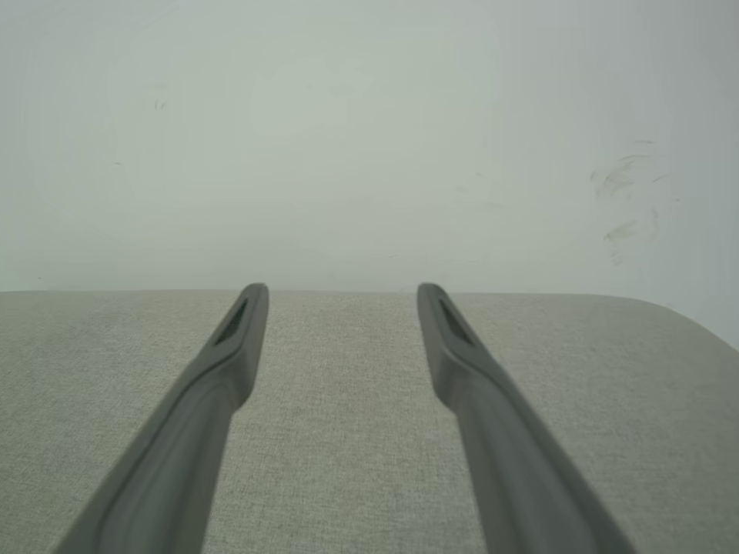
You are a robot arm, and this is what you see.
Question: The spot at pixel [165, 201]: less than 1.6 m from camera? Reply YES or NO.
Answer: YES

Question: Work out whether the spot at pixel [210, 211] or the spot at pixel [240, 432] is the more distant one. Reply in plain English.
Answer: It's the spot at pixel [210, 211].

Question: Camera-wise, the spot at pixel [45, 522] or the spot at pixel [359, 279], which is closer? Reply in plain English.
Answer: Pretty sure it's the spot at pixel [45, 522].

